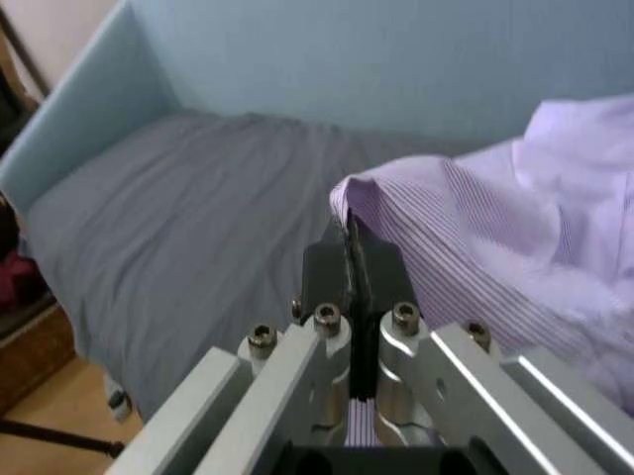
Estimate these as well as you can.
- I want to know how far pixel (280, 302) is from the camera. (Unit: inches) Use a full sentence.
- From the viewpoint of this photo, pixel (280, 302) is 15.7 inches away.
